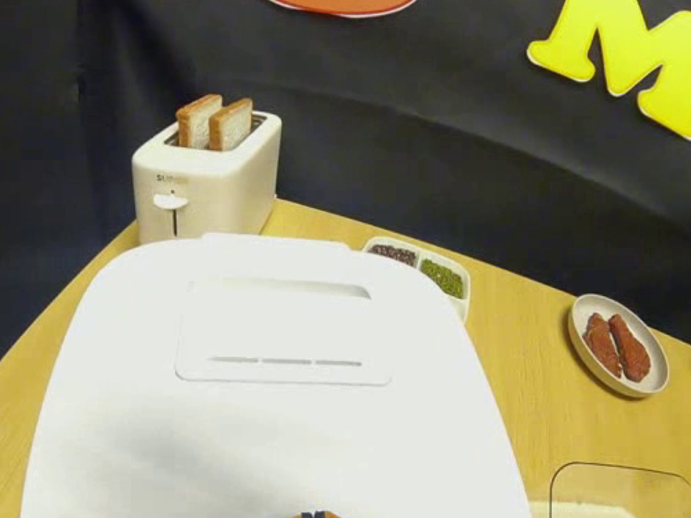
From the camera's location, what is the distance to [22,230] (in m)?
0.595

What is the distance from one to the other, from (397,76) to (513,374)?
487 mm

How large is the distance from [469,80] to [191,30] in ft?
1.385

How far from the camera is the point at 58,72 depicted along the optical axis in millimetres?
524

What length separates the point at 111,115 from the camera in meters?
0.645

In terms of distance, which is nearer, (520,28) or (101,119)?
(520,28)

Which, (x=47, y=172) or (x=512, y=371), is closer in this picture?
(x=512, y=371)

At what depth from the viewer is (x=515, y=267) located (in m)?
0.752

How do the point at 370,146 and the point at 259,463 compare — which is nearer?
the point at 259,463

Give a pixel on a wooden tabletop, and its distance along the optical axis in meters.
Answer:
(523, 380), 0.452 meters

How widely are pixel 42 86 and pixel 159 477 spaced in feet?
2.208

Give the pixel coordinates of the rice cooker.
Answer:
(275,408)

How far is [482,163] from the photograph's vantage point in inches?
25.81

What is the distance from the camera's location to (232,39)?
0.579m

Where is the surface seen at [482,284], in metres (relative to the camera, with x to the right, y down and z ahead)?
(0.190, 0.036, 0.593)

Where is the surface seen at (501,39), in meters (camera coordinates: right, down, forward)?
(0.226, -0.377, 0.546)

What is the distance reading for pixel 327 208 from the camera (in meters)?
0.725

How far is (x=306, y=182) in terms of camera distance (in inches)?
27.68

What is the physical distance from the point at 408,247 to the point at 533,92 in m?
0.338
